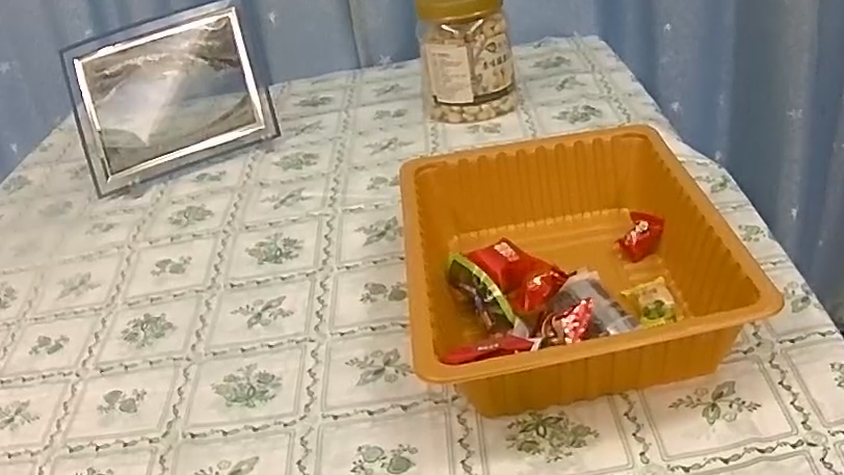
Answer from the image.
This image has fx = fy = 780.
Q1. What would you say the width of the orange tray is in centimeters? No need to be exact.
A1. ~22 centimetres

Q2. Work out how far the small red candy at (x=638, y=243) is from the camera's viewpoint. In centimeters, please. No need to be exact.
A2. ~59 centimetres

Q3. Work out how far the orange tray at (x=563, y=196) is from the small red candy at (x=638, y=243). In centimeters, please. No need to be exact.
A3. ~9 centimetres

